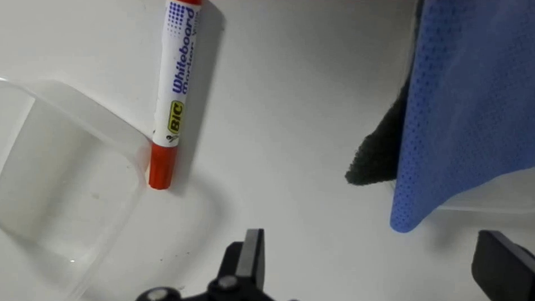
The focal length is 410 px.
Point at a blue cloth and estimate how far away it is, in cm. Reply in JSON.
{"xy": [476, 127], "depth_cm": 24.2}
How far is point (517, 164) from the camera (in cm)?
28.0
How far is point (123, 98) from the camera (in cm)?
27.9
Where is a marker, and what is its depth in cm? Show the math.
Pixel: (173, 31)
Endpoints: (158, 88), (187, 92)
Size in the image = sqrt((187 - 158)**2 + (92 - 88)**2) = 29 px
True size ~ 1.8 cm
Depth = focal length * true size / size in the image = 410 * 1.8 / 29 = 25.4 cm
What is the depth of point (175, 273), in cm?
35.3
